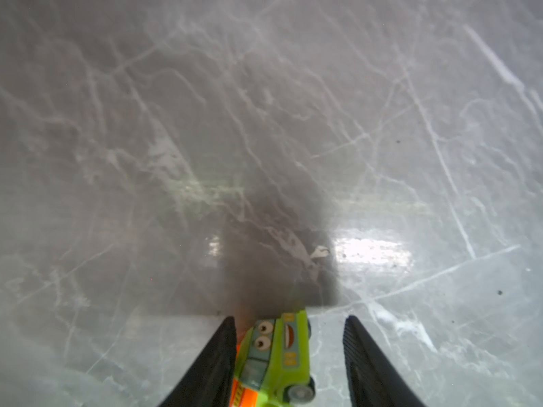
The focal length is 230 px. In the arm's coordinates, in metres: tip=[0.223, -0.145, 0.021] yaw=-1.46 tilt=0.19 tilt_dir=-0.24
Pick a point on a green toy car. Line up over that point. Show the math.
Green toy car: at (277, 355)
Going straight down, the gripper lands at: (289, 331)
Error right in the image ≈ -0.004 m
Error up in the image ≈ -0.003 m
Image right, in the arm's axes = (cos(yaw), sin(yaw)) = (cos(-1.46), sin(-1.46)) = (0.111, -0.994)
Image up, in the arm's axes = (-sin(yaw), cos(yaw)) = (0.994, 0.111)
Move = error right · image right + error up · image up = -0.004 · (0.111, -0.994) + (-0.003) · (0.994, 0.111) = (-0.003, 0.004) m
New position = tip + move = (0.223, -0.145) + (-0.003, 0.004) = (0.220, -0.141) m
Distance to move = √((-0.003)² + 0.004²) = 0.005 m
Lined up to begin with (within 0.02 m)? 0.005 < 0.02, so yes
